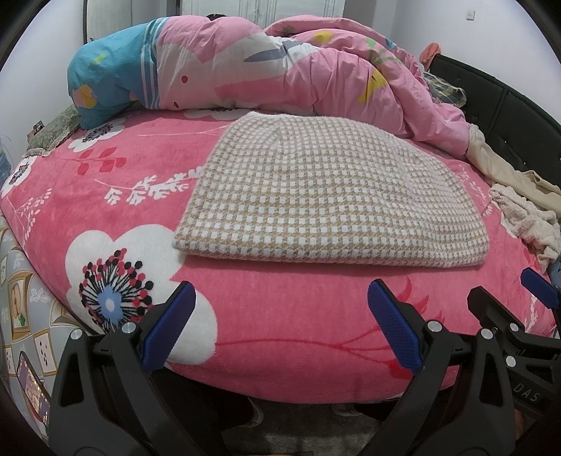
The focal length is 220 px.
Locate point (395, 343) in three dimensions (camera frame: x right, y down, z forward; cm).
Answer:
(4.8, 5.1, 7.2)

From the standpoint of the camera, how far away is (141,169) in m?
0.328

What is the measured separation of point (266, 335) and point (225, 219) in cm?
13.1

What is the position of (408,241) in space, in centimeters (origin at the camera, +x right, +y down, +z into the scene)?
(15.3, 2.1, 22.8)

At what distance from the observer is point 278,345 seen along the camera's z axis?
0.183 meters

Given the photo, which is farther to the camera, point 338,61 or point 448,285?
point 338,61

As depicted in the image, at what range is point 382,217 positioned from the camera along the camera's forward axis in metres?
0.240

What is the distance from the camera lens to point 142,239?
0.762 ft

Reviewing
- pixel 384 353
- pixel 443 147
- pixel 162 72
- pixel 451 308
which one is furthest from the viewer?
pixel 443 147

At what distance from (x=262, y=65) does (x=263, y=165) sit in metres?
0.304

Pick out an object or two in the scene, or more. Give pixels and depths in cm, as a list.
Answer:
- beige-and-white houndstooth knit garment (330,196): 25.6 cm
- pink floral bed (281,316): 20.0 cm

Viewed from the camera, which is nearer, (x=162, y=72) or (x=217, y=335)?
(x=217, y=335)

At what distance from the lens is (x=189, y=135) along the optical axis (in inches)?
16.49

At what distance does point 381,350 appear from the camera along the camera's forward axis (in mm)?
182

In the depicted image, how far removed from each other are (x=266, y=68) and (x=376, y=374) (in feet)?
1.912

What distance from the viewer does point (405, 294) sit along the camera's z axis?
8.61 inches

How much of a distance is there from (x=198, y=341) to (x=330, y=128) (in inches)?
13.90

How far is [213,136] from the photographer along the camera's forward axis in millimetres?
409
